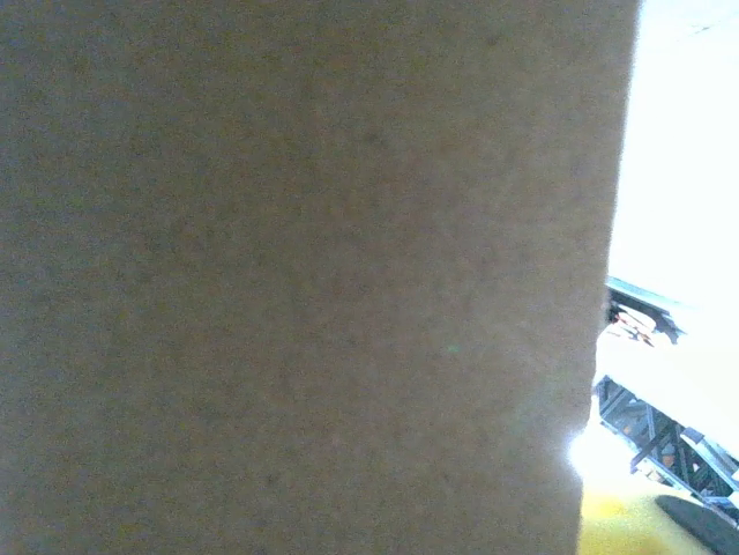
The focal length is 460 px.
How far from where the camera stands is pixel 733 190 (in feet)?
0.716

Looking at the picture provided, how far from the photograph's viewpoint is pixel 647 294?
422 millimetres

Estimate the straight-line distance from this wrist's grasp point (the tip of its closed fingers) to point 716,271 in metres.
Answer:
0.310

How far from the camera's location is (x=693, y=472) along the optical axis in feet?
3.512

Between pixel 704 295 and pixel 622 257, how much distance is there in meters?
0.069

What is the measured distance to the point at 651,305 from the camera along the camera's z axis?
1.432ft

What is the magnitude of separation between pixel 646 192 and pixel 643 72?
103 mm

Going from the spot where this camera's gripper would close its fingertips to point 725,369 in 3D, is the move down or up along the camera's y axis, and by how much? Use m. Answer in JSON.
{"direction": "down", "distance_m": 0.052}

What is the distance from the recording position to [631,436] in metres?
1.191

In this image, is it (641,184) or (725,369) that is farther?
(725,369)

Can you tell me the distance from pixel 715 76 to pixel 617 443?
131.5cm

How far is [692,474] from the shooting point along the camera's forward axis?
107.6 cm

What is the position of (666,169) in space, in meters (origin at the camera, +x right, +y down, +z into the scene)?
(0.163, -0.059, 0.242)

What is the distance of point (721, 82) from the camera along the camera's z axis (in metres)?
0.173

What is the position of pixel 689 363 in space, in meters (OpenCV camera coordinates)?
(0.355, 0.092, 0.490)

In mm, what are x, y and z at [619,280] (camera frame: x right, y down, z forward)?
(253, 1, 446)

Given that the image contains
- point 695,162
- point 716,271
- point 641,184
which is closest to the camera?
point 695,162

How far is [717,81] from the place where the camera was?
0.173 meters

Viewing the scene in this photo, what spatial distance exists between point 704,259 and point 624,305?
0.187 metres

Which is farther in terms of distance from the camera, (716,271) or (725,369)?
(725,369)

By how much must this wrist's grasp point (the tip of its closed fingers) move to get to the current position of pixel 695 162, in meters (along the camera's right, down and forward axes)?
(0.161, -0.092, 0.127)

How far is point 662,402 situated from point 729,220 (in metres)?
0.594

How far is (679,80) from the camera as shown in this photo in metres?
0.186

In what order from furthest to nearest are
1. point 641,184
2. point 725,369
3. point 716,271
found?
point 725,369 → point 716,271 → point 641,184

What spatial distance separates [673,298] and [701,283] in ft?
0.216
